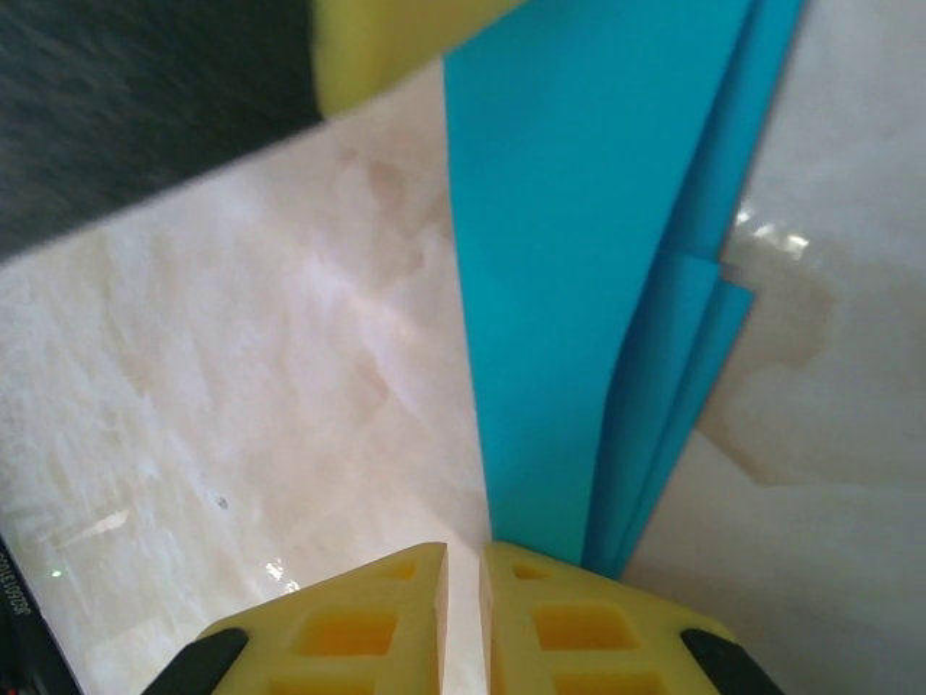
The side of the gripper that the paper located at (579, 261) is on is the right.
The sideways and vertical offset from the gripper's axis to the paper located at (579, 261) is 1.5 cm right and 5.0 cm up.
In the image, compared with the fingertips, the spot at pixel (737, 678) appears lower.
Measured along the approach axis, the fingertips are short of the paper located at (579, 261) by 0.7 cm.
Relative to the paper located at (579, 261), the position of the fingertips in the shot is lower.
